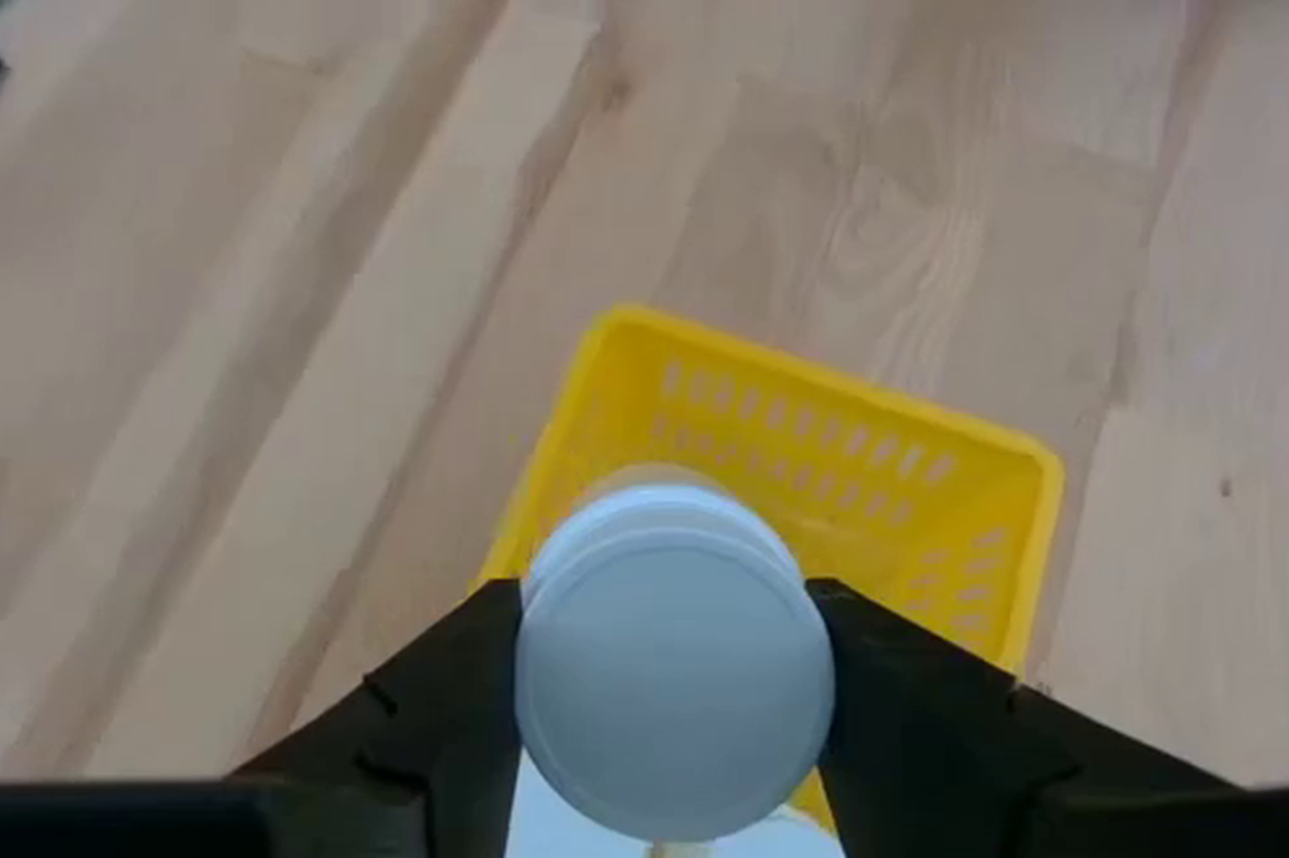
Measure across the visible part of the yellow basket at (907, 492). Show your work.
True span: about 11.4 cm
Opposite edges: (541, 437), (1048, 550)
Span in the image = sqrt((1048 - 541)^2 + (550 - 437)^2) = 519 px
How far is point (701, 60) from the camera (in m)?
0.299
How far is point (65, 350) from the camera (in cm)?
26.8
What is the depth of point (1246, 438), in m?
0.247
